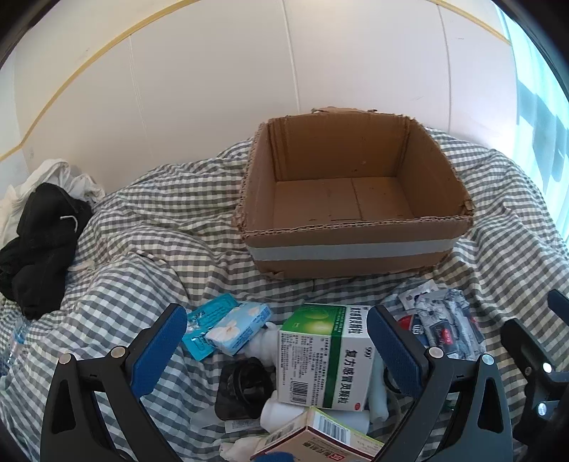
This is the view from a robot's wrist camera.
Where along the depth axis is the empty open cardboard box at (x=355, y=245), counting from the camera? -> 21.1 centimetres
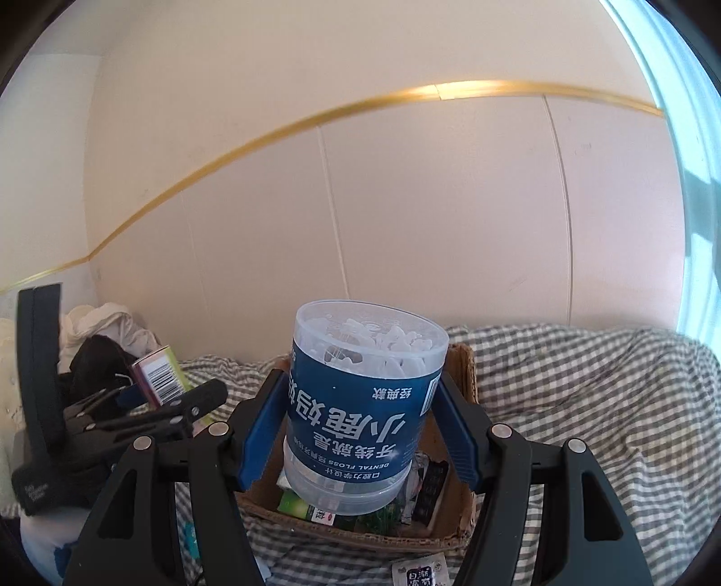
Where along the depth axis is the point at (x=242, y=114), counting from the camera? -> 44.5 centimetres
